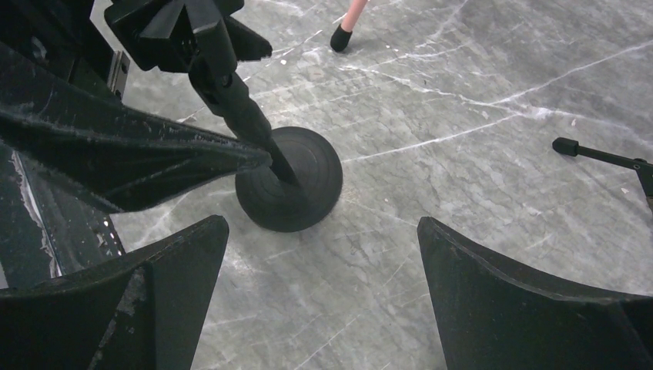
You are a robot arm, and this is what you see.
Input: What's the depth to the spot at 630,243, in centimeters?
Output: About 29.3 centimeters.
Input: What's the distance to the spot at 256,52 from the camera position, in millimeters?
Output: About 211 millimeters.
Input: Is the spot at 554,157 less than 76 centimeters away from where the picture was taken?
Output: Yes.
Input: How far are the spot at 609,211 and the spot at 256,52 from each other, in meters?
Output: About 0.334 meters.
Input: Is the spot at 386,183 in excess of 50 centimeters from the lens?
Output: No.
